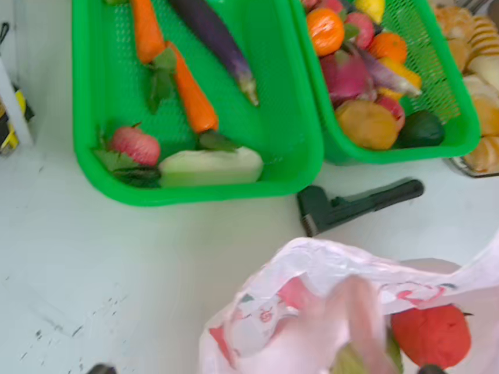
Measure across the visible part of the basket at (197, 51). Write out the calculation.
Real span ≈ 26.5 cm
Edges: (72, 59), (298, 45)
Apparent span = √((298 - 72)² + (59 - 45)²) = 226 px
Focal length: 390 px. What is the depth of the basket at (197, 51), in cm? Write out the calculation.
Depth = focal length · real span / apparent span = 390 · 26.5 / 226 = 45.7 cm
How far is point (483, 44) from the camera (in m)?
0.770
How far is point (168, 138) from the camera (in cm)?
49.1
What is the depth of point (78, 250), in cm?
41.4
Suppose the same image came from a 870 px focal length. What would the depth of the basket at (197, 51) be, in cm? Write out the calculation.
Depth = focal length · real span / apparent span = 870 · 26.5 / 226 = 102.0 cm
